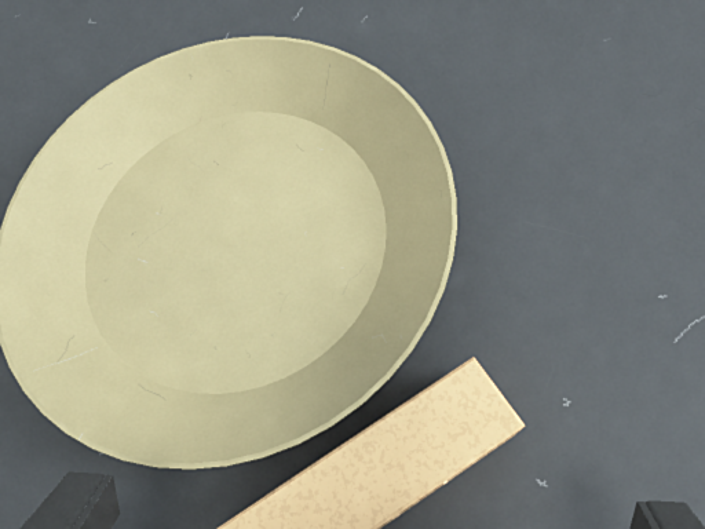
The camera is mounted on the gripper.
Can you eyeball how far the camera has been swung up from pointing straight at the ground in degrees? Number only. 25
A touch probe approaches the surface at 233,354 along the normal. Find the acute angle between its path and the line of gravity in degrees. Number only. 0
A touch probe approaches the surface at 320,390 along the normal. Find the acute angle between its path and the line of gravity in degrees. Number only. 35
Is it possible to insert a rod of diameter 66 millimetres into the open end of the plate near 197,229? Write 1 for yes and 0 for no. 1
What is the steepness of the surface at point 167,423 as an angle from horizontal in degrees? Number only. 35
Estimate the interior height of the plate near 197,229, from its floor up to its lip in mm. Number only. 15
